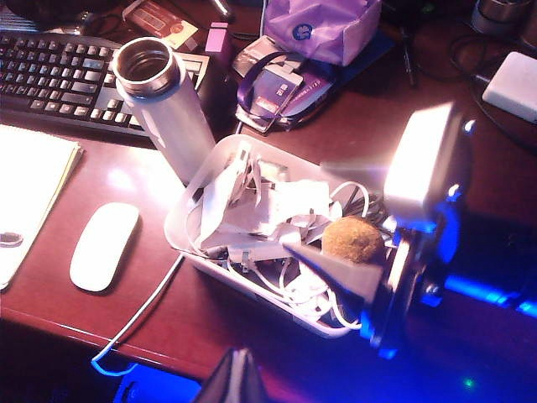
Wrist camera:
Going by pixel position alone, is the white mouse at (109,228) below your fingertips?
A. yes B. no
B
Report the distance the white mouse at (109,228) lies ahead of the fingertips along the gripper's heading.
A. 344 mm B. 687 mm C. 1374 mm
A
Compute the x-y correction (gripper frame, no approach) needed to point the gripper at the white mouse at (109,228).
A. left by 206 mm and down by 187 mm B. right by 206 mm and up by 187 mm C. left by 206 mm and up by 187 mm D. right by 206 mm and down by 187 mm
A
